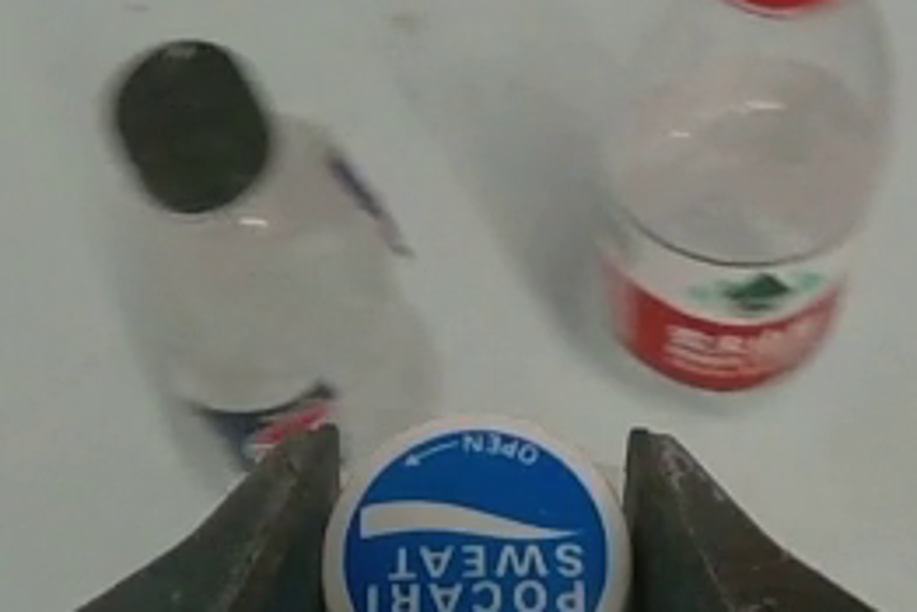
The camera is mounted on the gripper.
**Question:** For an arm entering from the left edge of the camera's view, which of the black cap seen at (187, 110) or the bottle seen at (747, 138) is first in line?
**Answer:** The black cap.

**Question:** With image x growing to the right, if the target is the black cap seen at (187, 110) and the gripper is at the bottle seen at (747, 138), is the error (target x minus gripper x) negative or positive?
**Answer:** Negative.

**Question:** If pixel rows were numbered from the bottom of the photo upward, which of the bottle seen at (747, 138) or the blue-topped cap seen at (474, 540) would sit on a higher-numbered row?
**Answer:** The bottle.

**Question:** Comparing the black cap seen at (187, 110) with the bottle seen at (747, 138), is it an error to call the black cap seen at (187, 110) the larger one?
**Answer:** Yes.

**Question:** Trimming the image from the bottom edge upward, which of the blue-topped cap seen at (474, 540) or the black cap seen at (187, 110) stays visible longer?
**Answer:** The black cap.

